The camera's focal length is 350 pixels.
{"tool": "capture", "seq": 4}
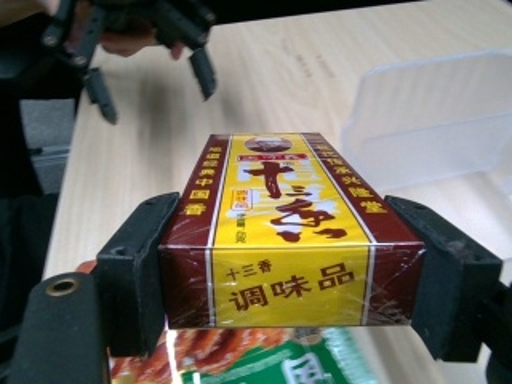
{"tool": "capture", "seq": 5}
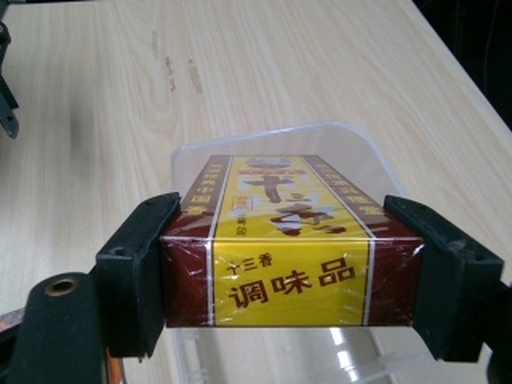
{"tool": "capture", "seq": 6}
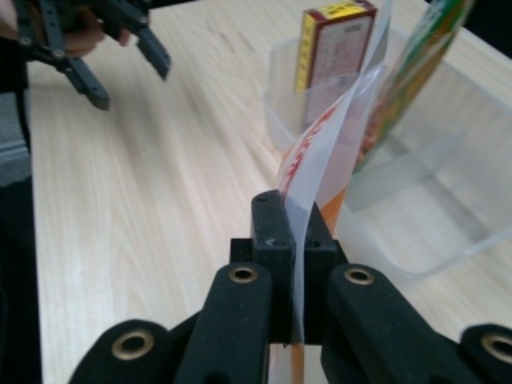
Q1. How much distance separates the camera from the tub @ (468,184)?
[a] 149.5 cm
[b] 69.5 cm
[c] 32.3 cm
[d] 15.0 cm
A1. c

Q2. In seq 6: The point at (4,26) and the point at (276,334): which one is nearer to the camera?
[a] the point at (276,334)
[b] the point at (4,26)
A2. a

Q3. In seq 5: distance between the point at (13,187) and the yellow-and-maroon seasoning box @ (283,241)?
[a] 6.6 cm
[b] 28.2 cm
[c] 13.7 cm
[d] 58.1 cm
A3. b

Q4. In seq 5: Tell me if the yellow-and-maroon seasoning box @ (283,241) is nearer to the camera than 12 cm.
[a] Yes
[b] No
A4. a

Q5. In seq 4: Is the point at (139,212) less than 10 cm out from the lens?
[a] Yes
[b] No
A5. a

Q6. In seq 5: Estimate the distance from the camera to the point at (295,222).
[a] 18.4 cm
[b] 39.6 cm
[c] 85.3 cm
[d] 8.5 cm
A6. d

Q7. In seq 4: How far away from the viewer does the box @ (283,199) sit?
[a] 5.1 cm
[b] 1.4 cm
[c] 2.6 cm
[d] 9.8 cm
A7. d

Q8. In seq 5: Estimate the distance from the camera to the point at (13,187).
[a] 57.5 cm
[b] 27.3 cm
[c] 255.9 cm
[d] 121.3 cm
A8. b

